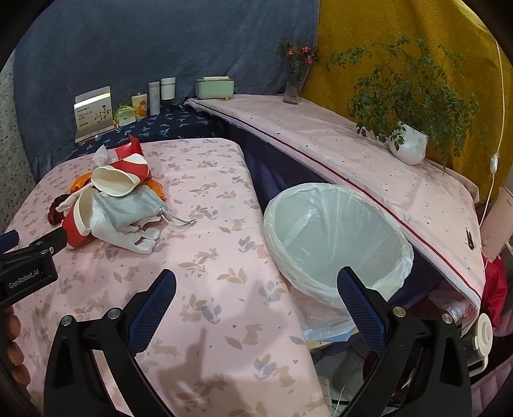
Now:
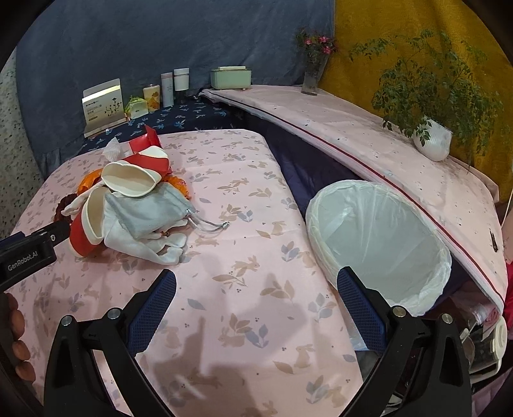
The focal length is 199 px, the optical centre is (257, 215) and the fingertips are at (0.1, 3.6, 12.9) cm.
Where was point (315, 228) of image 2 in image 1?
[269, 224]
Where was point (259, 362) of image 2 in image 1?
[212, 336]
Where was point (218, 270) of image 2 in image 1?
[183, 258]
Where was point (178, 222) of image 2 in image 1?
[152, 218]
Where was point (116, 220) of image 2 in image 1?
[102, 214]
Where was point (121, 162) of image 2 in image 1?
[107, 167]
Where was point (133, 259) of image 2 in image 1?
[115, 249]
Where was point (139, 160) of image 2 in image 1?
[123, 166]
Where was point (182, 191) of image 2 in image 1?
[158, 192]
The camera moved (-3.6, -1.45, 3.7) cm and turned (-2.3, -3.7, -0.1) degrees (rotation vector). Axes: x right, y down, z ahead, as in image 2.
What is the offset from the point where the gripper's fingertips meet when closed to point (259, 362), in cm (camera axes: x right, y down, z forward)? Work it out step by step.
Same point in image 1: (212, 336)
Lens distortion: too large to triangulate
Depth ≈ 14.0 cm
Right of the camera ≈ 0.1 cm
Down from the camera ≈ 12.8 cm
Offset = (right, down, depth) - fingertips = (0.1, 12.8, 14.0) - (0.1, 3.6, 12.9) = (0.0, 9.2, 1.1) cm
If I closed now, would that point be between the fingertips? no
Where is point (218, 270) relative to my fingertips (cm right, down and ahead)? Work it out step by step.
Same point in image 1: (183, 258)
Lens distortion: small
Without the rotation = (183, 258) rotated by (2.3, 3.7, 0.1) degrees = (198, 249)
Parallax in y = 249 - 270 = -21 px
Pixels from centre = 249 - 215 = 34 px
Depth = (focal length × move down - pixels from centre × move ahead) / parallax = (199 × (-1.45) - 34 × 3.7) / (-21) = (-288.55 - 125.8) / (-21) = -414.35 / (-21) = 19.7 cm
Right of the camera ≈ -4.1 cm
Down from the camera ≈ 5.6 cm
Offset = (right, down, depth) - fingertips = (-4.1, 5.6, 19.7) - (0.1, 3.6, 12.9) = (-4.2, 2.0, 6.8) cm
If I closed now, would that point be between the fingertips? no
